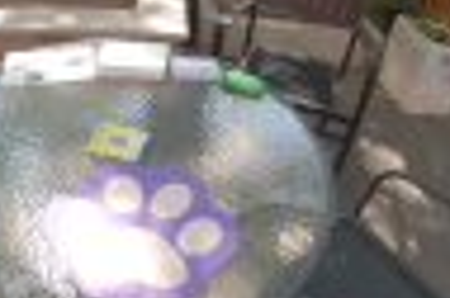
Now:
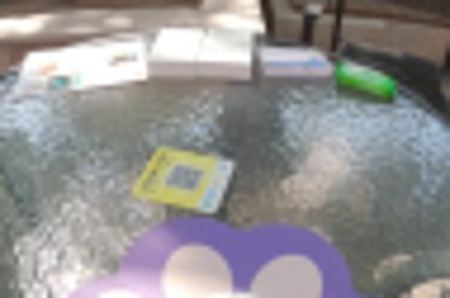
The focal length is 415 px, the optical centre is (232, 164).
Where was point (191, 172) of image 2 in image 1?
[121, 138]
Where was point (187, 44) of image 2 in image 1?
[123, 53]
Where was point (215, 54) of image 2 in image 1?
[142, 61]
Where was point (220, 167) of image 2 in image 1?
[138, 135]
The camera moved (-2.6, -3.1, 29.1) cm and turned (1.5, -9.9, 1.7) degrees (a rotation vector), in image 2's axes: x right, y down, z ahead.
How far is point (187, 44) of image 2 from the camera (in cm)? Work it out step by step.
Same point in image 1: (123, 53)
Lens distortion: too large to triangulate
Depth ≈ 61.7 cm
